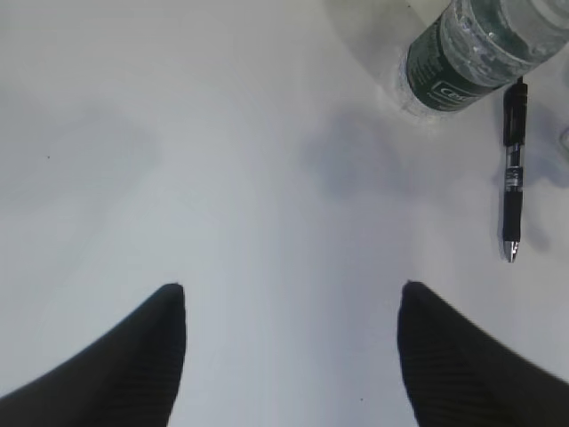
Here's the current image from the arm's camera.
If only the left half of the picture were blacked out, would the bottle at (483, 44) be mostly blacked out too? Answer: No
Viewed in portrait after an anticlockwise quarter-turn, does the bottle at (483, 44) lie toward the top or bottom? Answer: Top
